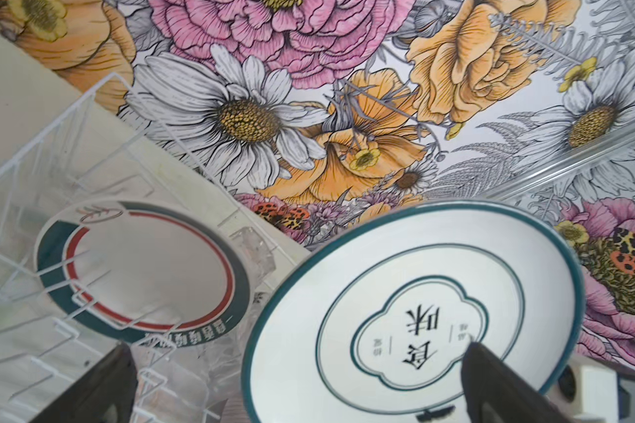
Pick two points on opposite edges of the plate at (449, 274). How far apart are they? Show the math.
Real size ≈ 18.4 cm
Edge pixels: (248, 414), (574, 257)
Size in pixels = √((574 − 248)² + (414 − 257)²) = 362 px
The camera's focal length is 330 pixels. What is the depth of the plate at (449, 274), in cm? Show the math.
Depth = focal length × real size ÷ size in pixels = 330 × 18.4 ÷ 362 = 16.8 cm
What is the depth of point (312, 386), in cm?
17.6
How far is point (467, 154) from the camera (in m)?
0.731
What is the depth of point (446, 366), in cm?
19.3
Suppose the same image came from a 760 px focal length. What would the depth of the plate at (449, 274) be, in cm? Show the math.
Depth = focal length × real size ÷ size in pixels = 760 × 18.4 ÷ 362 = 38.6 cm
